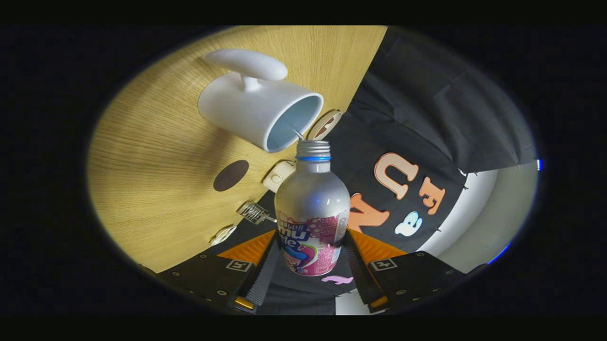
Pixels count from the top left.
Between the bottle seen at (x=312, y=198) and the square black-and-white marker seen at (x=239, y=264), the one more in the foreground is the square black-and-white marker.
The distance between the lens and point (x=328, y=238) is 114 mm.
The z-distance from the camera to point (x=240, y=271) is 61 mm.
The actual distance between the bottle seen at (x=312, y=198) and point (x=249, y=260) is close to 68 mm.
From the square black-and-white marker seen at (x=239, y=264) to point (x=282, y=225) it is 56 mm.
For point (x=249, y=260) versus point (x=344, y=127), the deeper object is point (x=344, y=127).
